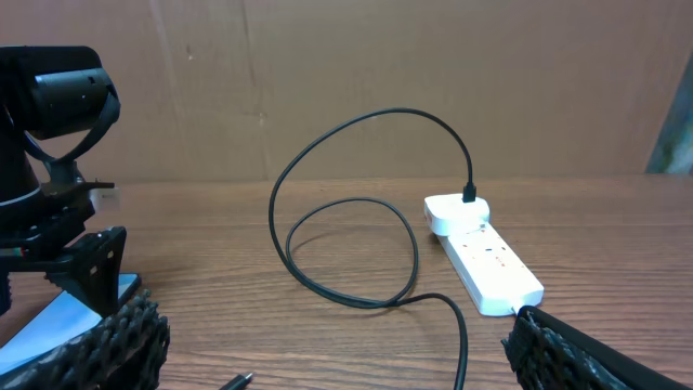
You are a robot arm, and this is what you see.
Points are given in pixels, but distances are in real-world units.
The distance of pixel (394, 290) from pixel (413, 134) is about 30.9 centimeters.
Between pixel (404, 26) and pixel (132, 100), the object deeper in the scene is pixel (132, 100).
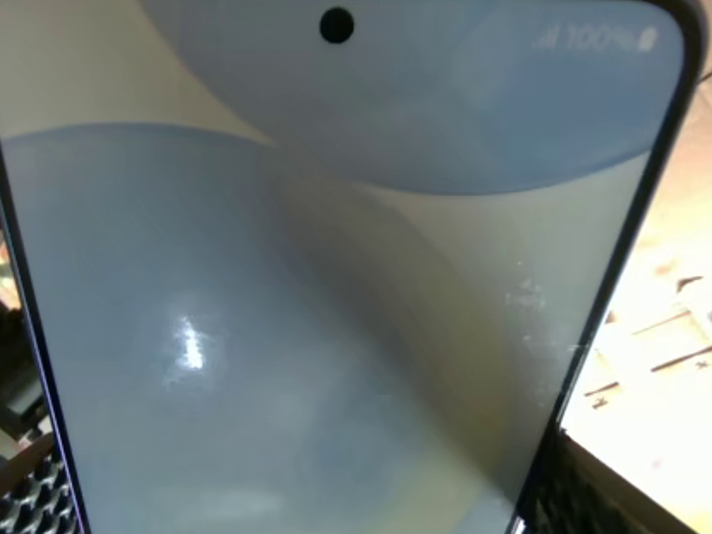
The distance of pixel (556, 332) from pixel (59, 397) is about 7.0 centimeters.
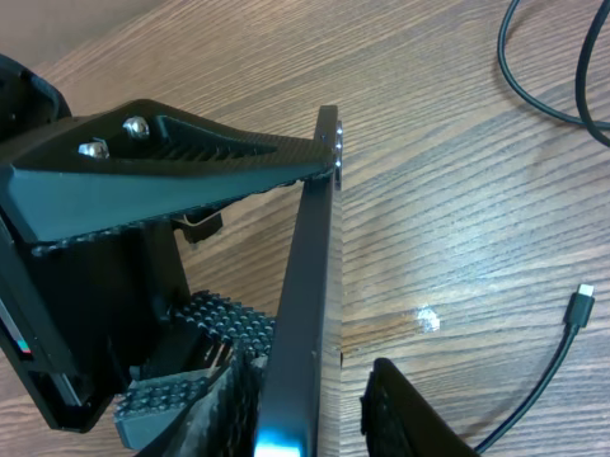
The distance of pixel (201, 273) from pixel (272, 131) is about 13.8 centimeters.
